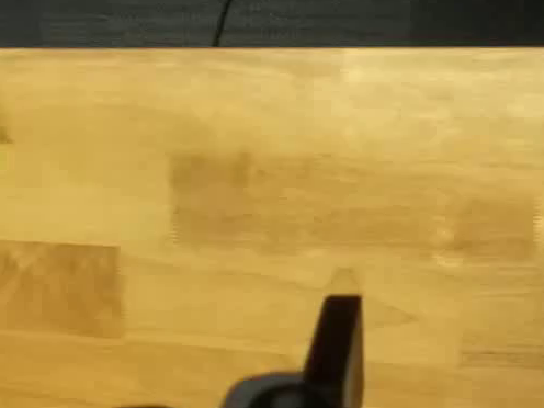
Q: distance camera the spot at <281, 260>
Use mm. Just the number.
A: 605
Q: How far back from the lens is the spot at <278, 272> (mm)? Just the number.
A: 608
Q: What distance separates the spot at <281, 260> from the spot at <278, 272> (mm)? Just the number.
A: 10
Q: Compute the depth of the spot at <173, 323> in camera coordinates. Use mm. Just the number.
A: 655
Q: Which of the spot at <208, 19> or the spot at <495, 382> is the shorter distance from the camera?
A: spot at <495, 382>
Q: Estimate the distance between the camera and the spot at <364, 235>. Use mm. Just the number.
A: 573
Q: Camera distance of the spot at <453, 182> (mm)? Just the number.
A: 538
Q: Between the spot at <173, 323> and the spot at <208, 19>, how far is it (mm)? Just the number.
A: 901
